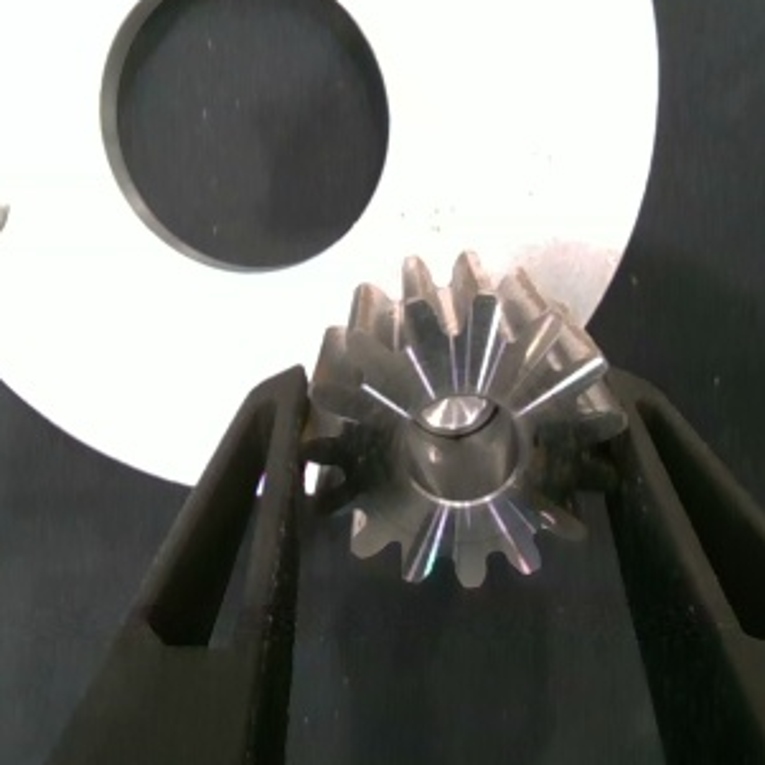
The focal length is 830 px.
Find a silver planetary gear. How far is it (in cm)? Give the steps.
Location: (458, 392)
Opposite edges: (315, 369), (572, 467)
Span in pixels = sqrt((572 - 315)^2 + (467 - 369)^2) = 275 px
Real span ≈ 3.6 cm
Distance = focal length * real span / span in pixels = 830 * 3.6 / 275 = 10.9 cm
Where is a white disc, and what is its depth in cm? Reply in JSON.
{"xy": [133, 336], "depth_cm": 15.9}
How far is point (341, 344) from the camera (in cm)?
11.1
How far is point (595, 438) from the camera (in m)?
0.107
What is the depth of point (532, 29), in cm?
13.1
